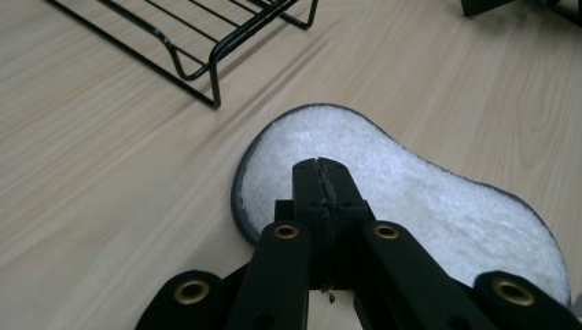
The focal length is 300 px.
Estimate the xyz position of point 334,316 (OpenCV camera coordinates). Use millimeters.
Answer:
(19, 67, 131)

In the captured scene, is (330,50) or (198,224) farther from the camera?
(330,50)

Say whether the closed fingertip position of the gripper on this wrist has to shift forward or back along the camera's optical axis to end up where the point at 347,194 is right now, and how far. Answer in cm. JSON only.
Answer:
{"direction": "back", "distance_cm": 2.9}

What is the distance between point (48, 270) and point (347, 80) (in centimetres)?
19.7

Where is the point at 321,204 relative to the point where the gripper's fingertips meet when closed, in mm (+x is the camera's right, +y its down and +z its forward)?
(-1, 3, -32)

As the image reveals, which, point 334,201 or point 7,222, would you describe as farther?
point 7,222

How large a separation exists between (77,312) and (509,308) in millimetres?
147

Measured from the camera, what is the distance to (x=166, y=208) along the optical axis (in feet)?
0.482

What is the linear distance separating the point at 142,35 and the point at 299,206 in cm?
19.3

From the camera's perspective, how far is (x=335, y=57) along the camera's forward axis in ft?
0.729

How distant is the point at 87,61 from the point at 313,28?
0.161 meters

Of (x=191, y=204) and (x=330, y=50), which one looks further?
(x=330, y=50)

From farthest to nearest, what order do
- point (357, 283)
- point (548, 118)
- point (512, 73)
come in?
point (512, 73)
point (548, 118)
point (357, 283)

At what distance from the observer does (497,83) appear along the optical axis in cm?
23.4

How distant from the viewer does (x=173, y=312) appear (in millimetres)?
51

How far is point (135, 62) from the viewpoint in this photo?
0.630ft

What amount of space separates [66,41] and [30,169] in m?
0.097

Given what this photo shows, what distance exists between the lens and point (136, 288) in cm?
12.8

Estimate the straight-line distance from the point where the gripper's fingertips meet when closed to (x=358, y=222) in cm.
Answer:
3.7

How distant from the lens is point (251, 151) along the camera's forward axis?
0.163 m

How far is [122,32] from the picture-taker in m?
0.205

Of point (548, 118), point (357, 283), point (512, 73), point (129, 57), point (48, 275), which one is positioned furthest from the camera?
point (512, 73)

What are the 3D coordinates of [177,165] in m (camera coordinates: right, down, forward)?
(-0.061, 0.000, 0.159)

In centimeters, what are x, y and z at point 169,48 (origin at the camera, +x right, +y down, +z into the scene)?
(-5.3, -5.1, 12.9)

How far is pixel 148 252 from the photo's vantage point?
136 millimetres

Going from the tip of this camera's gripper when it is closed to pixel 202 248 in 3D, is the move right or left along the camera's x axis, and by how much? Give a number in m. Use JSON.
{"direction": "left", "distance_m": 0.051}
